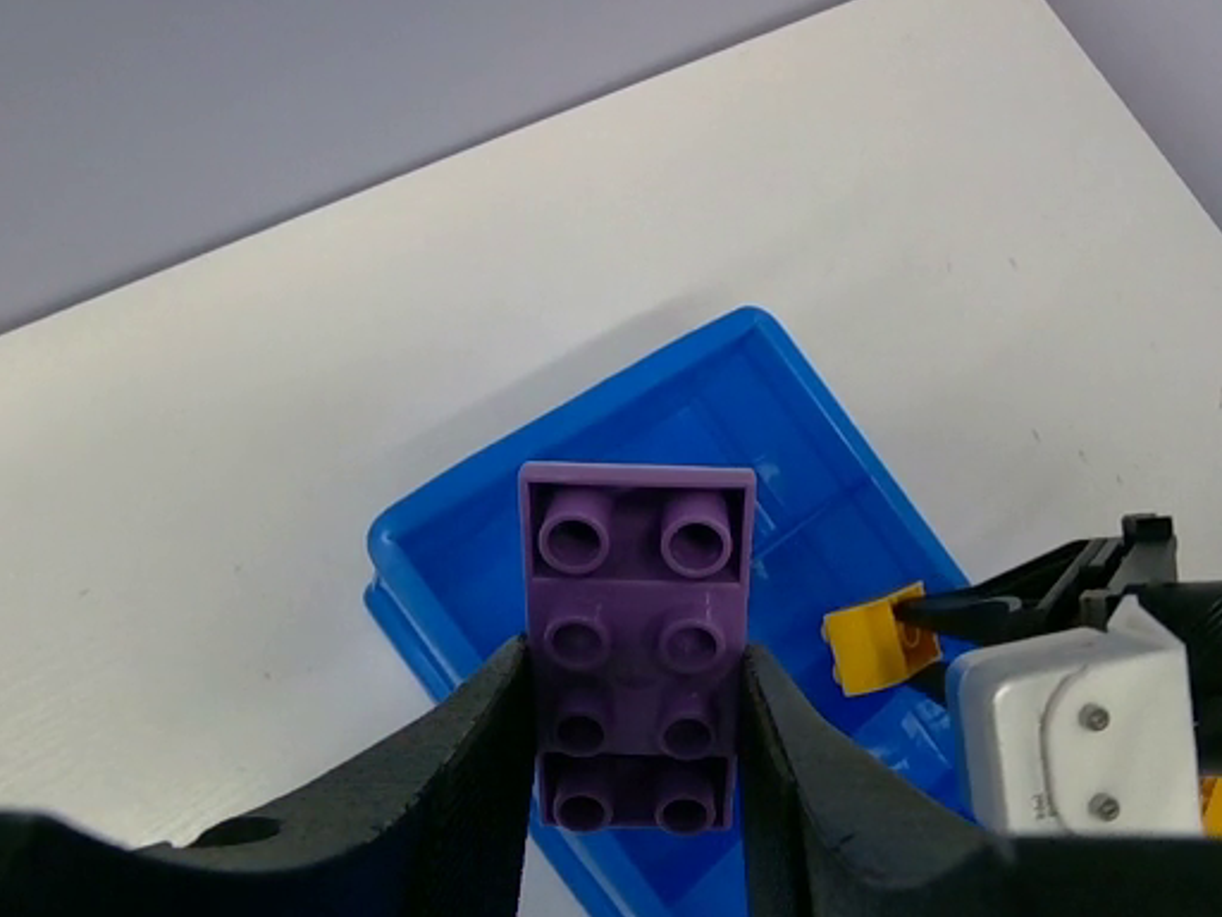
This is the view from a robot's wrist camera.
To bring the yellow lego at 874,648 to the purple lego at 636,648, is the motion to the right or to the left in the image? -> left
Based on the photo, is the purple lego at 636,648 too wide to grip with fingers that open to 2in? Write 1 for yes and 0 for no. -> 0
Suppose the purple lego at 636,648 doesn't move. Would the yellow lego at 874,648 have to travel farther from the camera or closer to the camera to reach it? -> closer
